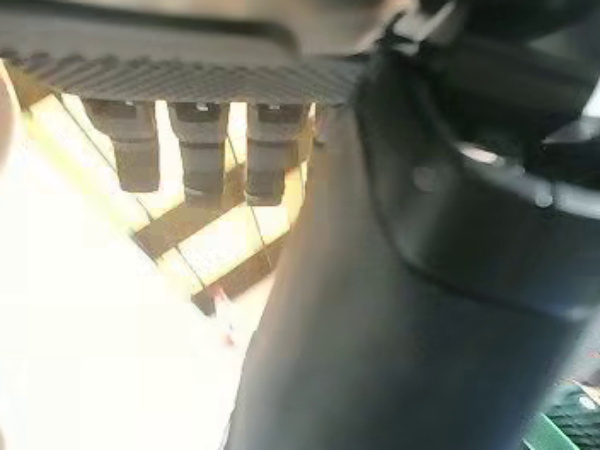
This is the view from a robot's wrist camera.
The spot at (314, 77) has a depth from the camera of 6.2cm.
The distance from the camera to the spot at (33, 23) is 5.3cm.
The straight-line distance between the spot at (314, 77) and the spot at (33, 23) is 3.1cm.
